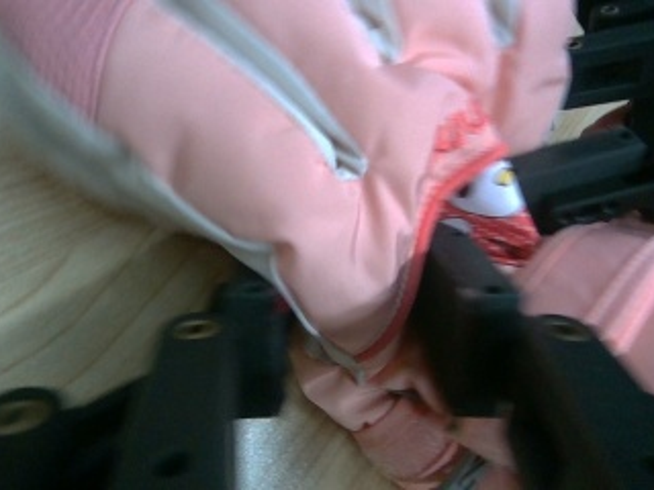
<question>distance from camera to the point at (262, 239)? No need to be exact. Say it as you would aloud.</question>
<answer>Three inches</answer>
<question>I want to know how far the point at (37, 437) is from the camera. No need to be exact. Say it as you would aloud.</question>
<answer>Two inches</answer>
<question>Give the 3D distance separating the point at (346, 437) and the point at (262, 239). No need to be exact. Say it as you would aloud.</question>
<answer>Three inches</answer>
